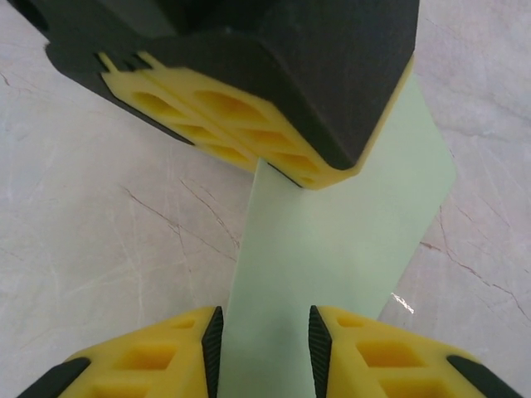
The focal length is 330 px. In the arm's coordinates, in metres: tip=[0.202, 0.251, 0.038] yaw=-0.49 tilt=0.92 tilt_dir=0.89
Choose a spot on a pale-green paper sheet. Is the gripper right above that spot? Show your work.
Pale-green paper sheet: at (360, 250)
Going straight down, the gripper lands at: (247, 329)
Offset right in the picture ~ 0.051 m
Offset up in the picture ~ 0.034 m
Picture right, in the arm's axes = (cos(yaw), sin(yaw)) = (cos(-0.49), sin(-0.49)) = (0.882, -0.471)
Picture up, in the arm's axes = (-sin(yaw), cos(yaw)) = (0.471, 0.882)
Move = offset right * picture right + offset up * picture up = 0.051 * (0.882, -0.471) + 0.034 * (0.471, 0.882) = (0.061, 0.006) m
New position = tip + move = (0.202, 0.251) + (0.061, 0.006) = (0.263, 0.257) m
Distance to move = sqrt(0.061**2 + 0.006**2) = 0.061 m
Lined up (within 0.02 m)? 0.061 >= 0.02, so no
